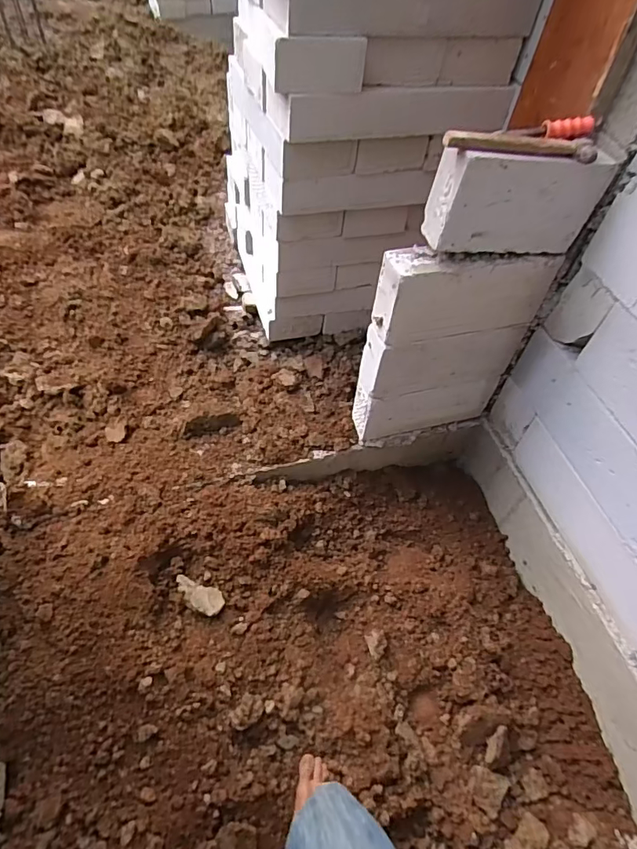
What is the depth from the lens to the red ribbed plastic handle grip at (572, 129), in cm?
87.7
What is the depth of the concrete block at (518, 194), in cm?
96.6
